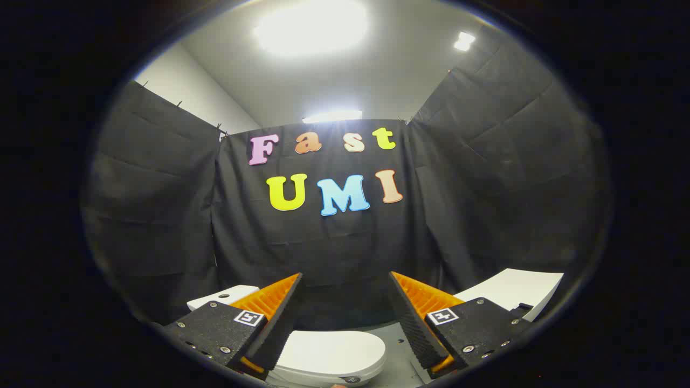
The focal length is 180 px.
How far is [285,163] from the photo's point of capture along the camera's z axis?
1.347 metres

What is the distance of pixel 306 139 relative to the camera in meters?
1.450

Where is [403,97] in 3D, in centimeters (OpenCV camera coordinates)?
(99.4, -222.7, 264.5)

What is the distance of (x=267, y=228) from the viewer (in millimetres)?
1113

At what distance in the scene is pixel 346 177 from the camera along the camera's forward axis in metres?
1.296

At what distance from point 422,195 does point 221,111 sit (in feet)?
10.172

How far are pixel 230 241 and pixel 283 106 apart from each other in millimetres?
3007

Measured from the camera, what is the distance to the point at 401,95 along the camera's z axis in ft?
8.473

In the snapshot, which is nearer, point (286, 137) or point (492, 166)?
point (492, 166)

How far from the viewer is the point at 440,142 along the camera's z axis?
41.91 inches

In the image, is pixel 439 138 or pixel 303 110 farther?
pixel 303 110

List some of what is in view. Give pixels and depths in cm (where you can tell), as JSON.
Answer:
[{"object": "pale ceiling", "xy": [377, 75], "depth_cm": 212.6}, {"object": "flat white panel", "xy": [517, 291]}]

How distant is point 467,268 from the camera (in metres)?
0.788

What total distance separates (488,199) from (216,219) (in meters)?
1.704

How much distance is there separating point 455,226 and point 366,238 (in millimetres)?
575

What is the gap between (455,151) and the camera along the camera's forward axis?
913 millimetres

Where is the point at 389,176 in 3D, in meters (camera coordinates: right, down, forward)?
(0.304, -0.221, 1.328)
